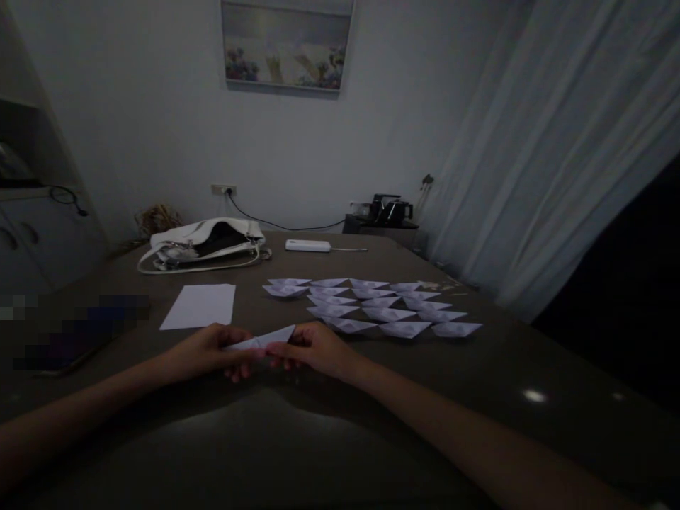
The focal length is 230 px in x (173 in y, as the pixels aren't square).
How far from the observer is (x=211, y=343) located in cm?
23.5

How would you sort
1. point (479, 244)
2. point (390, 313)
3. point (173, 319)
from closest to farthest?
1. point (173, 319)
2. point (390, 313)
3. point (479, 244)

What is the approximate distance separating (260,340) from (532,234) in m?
1.217

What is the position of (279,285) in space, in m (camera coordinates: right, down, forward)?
(-0.130, 0.085, 0.460)

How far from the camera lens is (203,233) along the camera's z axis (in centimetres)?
55.5

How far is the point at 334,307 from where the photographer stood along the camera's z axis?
16.26 inches

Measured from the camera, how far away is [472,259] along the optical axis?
4.503 ft

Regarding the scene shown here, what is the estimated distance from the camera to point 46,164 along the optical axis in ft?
2.595

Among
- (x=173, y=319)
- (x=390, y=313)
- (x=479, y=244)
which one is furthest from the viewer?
(x=479, y=244)

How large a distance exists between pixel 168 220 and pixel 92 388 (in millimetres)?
1321

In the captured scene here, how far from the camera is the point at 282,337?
10.66 inches

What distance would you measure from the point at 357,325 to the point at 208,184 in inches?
58.43

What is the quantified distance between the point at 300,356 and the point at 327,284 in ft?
0.825

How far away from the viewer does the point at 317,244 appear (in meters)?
0.737

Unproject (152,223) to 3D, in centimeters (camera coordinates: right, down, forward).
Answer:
(-112.5, -25.7, 118.4)

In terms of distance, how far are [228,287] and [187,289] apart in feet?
0.266

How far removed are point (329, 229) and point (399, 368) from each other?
4.079 feet

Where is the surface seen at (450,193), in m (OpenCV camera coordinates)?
(0.667, -0.509, 1.562)

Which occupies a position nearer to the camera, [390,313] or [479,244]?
[390,313]

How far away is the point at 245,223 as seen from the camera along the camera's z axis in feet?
2.074

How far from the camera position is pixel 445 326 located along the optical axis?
0.410 meters

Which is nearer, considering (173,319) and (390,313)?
(173,319)
